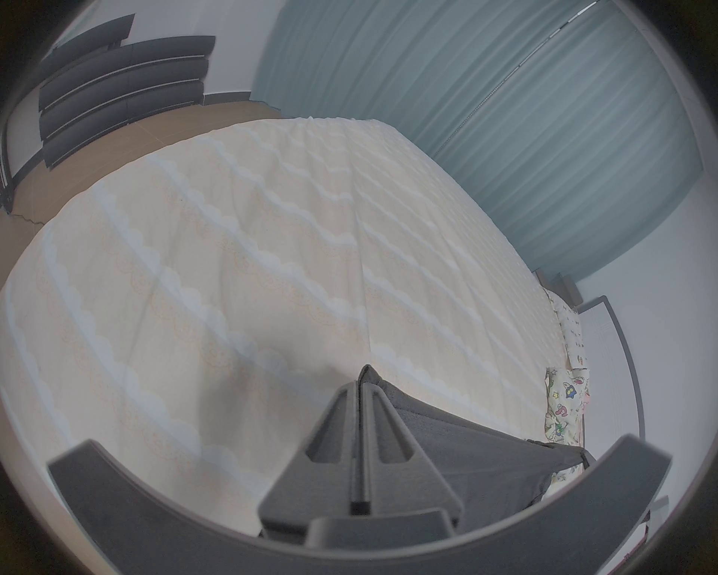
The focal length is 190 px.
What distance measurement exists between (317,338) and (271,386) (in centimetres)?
5.5

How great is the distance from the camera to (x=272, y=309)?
0.156 meters

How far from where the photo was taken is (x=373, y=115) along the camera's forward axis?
3.554 ft

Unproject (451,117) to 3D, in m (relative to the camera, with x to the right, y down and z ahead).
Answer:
(0.596, -1.081, 0.913)

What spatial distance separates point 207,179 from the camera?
17.1 centimetres

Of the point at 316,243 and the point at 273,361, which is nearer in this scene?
the point at 273,361

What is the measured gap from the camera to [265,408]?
0.117 metres

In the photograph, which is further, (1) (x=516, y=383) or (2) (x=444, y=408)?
(1) (x=516, y=383)

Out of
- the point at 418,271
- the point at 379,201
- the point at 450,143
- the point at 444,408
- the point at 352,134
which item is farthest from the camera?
the point at 450,143

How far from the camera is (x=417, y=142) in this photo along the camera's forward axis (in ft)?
3.642

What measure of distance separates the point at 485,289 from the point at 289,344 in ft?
1.406

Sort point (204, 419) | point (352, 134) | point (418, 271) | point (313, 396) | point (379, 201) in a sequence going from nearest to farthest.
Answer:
point (204, 419)
point (313, 396)
point (418, 271)
point (379, 201)
point (352, 134)

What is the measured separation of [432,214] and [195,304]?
1.537 feet

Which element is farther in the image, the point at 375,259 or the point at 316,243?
the point at 375,259

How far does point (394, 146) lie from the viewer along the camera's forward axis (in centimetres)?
62.0

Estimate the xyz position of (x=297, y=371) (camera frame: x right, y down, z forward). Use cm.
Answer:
(-4.8, 6.7, 14.2)

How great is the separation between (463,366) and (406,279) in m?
0.148

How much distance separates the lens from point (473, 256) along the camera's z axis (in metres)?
0.446

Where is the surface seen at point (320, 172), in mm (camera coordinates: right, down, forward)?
(-62, -186, 286)

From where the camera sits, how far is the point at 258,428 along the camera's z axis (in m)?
0.108

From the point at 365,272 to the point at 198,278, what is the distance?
171 millimetres

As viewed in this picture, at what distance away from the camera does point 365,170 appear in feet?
1.223

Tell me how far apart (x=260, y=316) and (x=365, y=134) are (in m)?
0.641
